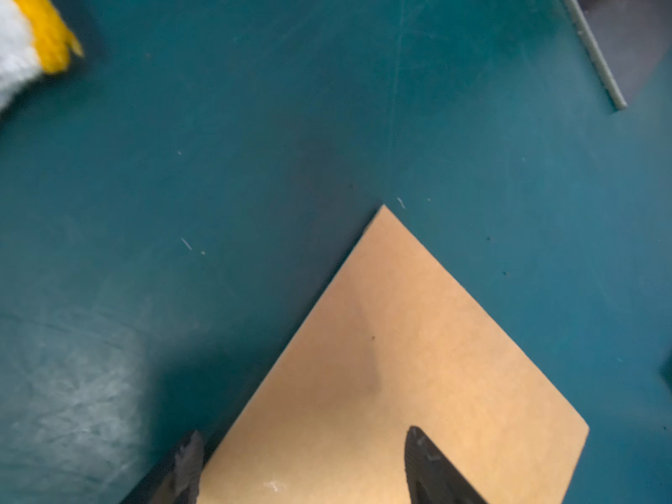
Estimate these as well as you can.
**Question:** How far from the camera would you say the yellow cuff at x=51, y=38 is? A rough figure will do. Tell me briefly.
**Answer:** The camera is 73 mm from the yellow cuff at x=51, y=38.

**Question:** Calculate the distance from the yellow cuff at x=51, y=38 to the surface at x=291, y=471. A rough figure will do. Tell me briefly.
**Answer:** ~147 mm

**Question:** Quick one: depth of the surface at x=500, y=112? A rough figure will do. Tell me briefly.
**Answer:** That's 154 mm.

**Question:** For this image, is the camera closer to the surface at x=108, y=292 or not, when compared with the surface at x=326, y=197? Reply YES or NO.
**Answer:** YES

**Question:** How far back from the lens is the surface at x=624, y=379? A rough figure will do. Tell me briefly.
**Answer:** Looks like 185 mm.

